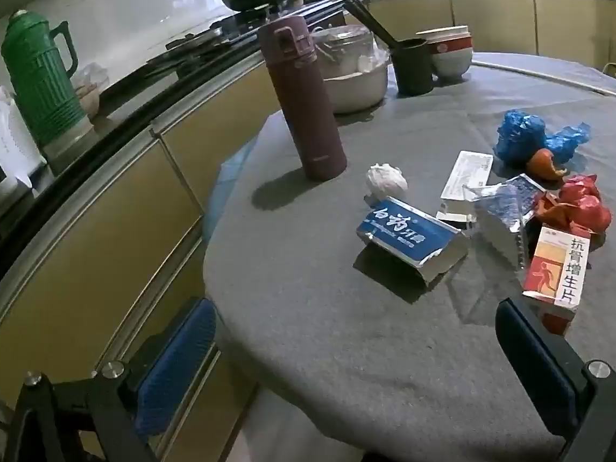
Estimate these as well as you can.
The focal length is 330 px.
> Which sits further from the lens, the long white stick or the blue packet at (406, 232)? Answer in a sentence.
Between the blue packet at (406, 232) and the long white stick, the more distant from the lens is the long white stick.
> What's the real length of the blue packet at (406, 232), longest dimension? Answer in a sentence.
Measured along its longest side, the blue packet at (406, 232) is about 0.095 metres.
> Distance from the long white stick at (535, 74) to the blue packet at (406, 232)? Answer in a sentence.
As the crow flies, the blue packet at (406, 232) to the long white stick at (535, 74) is 0.564 metres.
